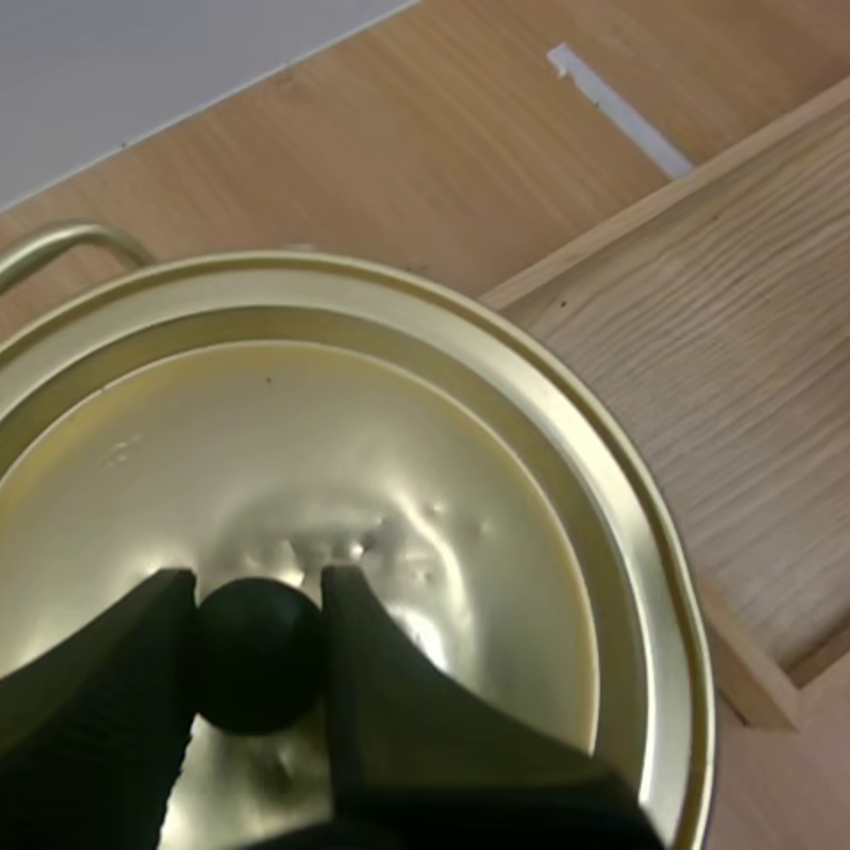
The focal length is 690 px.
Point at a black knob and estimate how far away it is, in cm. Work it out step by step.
Pixel: (259, 664)
Edges: (254, 734), (262, 578)
Span in pixels = sqrt((262 - 254)^2 + (734 - 578)^2) = 156 px
Real span ≈ 2.6 cm
Depth = focal length * real span / span in pixels = 690 * 2.6 / 156 = 11.5 cm
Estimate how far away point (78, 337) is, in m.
0.15
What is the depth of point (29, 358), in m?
0.14
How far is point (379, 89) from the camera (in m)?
0.30
